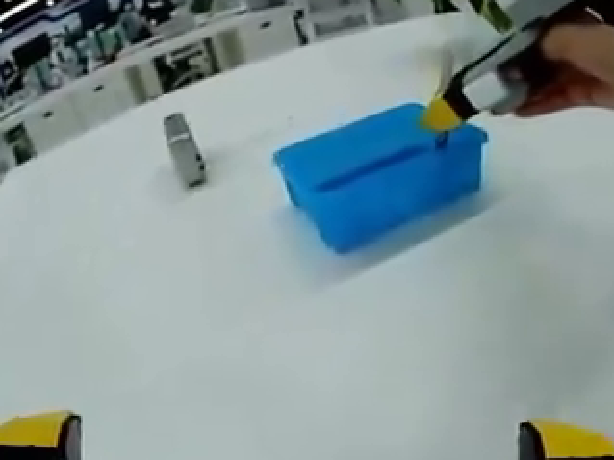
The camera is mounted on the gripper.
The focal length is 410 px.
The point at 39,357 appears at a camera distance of 29.9 cm.
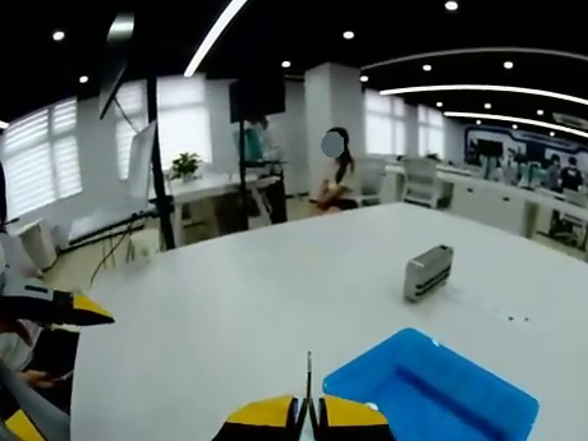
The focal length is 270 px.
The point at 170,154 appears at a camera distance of 416.7 cm.
